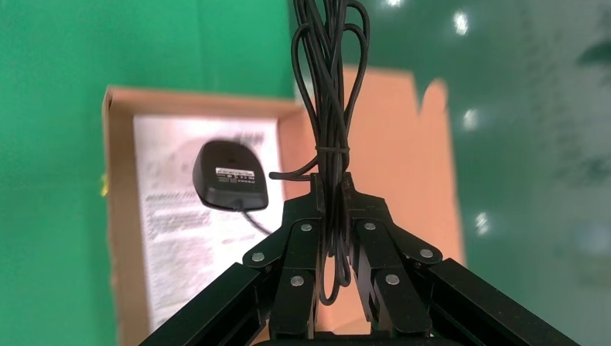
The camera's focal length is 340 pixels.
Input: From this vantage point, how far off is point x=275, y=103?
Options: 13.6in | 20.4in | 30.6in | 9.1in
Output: 13.6in
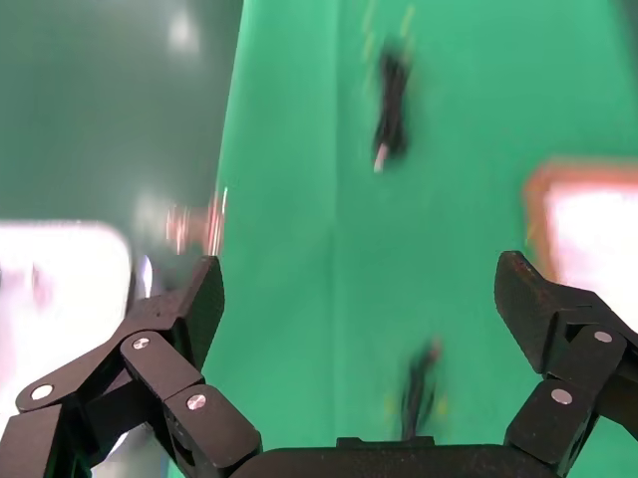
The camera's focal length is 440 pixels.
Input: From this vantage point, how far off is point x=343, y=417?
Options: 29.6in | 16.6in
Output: 16.6in
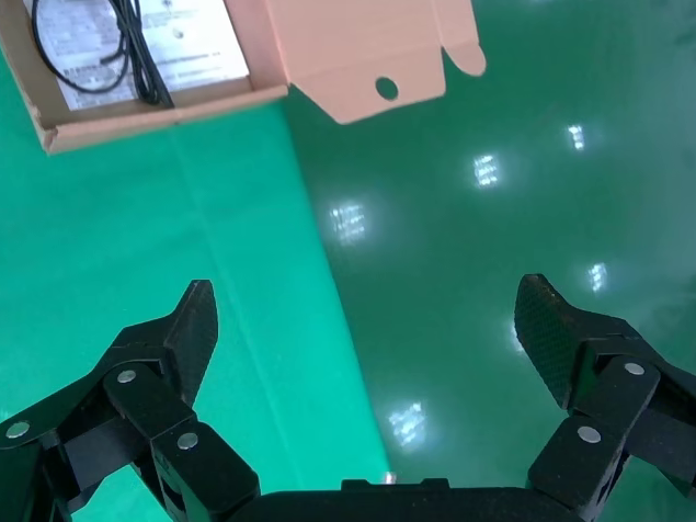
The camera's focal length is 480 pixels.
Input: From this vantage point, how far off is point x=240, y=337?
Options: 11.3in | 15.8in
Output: 15.8in
